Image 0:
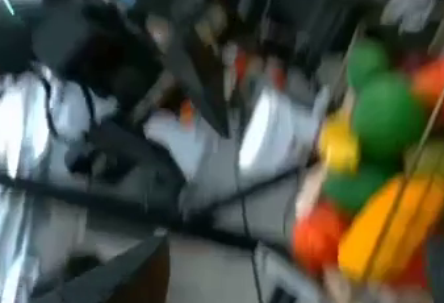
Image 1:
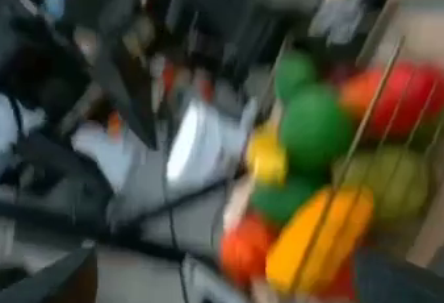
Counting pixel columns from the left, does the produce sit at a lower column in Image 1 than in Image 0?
yes
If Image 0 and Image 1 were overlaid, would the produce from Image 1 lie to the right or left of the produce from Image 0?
left
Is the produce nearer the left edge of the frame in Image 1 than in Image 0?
yes
